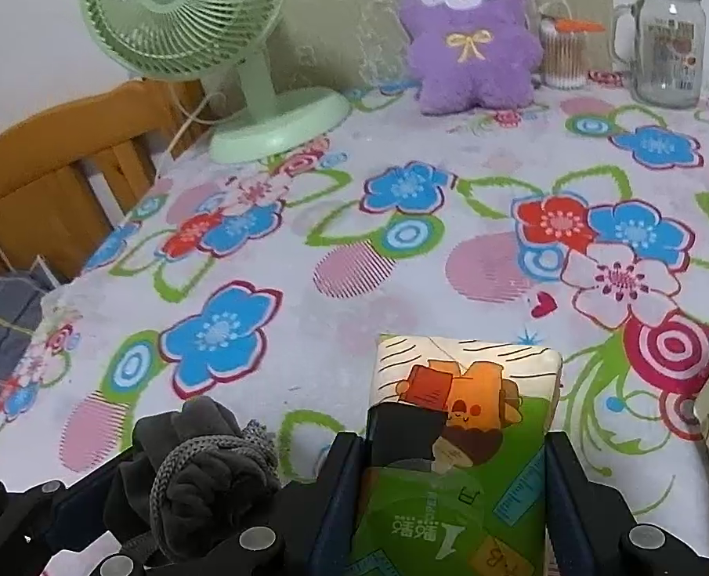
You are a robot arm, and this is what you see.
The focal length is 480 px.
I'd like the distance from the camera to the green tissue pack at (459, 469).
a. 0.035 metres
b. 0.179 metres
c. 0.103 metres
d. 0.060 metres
c
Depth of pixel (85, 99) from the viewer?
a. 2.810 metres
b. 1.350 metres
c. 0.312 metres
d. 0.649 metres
d
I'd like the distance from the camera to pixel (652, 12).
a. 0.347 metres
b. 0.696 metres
a
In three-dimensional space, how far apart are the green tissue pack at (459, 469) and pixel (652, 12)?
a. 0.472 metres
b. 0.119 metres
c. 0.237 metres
a
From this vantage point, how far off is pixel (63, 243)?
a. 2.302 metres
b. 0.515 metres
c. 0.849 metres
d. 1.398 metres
c
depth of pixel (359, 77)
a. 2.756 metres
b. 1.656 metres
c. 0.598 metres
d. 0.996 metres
c
